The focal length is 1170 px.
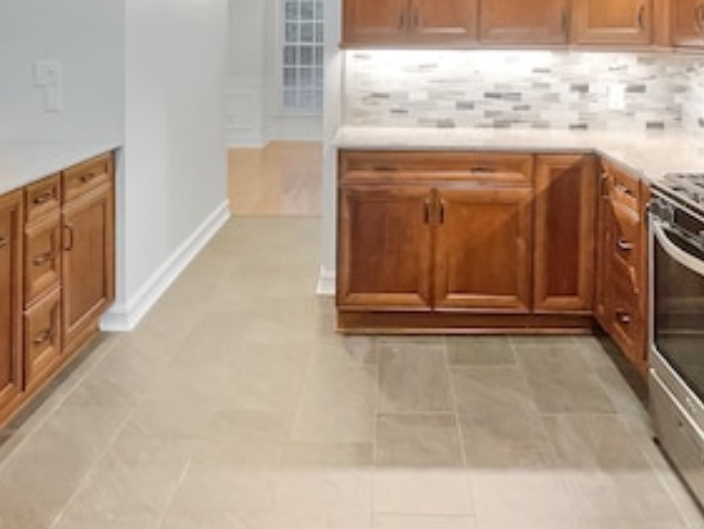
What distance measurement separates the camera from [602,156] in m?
4.86

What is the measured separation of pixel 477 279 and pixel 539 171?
0.55 metres

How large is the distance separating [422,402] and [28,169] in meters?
1.64

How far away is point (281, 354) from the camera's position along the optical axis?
4892mm

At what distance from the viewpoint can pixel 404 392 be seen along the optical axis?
4.39 meters

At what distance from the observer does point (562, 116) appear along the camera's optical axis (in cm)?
569

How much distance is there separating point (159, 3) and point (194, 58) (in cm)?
108

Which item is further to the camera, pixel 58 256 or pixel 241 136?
pixel 241 136

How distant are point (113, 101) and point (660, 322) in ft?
8.79

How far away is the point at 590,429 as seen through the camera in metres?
3.97

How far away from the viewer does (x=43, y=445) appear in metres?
3.78

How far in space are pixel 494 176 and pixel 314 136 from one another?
8.60 metres

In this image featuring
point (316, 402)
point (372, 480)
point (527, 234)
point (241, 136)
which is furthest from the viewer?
point (241, 136)

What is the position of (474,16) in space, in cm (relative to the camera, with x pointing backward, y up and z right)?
(-536, 115, 57)

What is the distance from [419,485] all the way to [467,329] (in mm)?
1850

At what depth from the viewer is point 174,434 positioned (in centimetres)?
389

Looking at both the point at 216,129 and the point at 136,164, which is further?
the point at 216,129

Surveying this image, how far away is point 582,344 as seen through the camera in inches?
200

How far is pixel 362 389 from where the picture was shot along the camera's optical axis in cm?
441

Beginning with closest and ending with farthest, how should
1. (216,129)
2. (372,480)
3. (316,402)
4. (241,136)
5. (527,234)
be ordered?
(372,480) < (316,402) < (527,234) < (216,129) < (241,136)

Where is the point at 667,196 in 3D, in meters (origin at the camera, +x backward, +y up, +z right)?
(-3.48, 0.20, 0.95)

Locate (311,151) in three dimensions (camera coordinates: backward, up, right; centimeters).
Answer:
(-1266, 123, -44)

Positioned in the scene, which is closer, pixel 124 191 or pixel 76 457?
pixel 76 457
